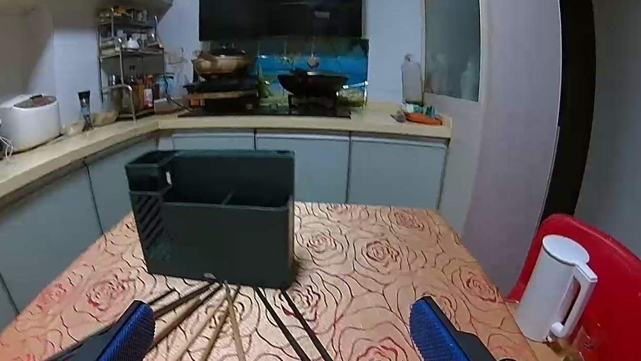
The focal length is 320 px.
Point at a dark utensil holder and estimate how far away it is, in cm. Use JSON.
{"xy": [209, 213], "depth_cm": 36.6}
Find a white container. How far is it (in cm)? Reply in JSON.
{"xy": [29, 122], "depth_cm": 83.8}
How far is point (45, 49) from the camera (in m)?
0.942
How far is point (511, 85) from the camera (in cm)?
69.8
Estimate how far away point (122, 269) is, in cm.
43.4
